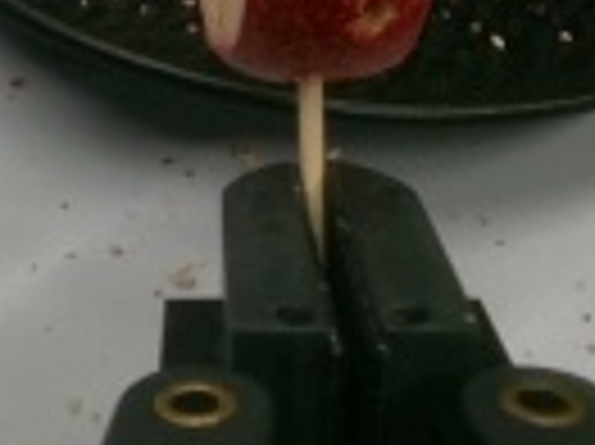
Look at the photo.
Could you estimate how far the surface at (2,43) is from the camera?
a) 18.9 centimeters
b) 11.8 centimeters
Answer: a
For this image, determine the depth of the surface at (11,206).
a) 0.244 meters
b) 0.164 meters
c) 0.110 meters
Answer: b
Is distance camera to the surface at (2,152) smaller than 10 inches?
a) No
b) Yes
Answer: b
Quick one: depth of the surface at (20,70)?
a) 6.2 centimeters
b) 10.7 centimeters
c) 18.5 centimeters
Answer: c
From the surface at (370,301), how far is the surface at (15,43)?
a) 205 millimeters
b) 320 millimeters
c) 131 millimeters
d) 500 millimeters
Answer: c
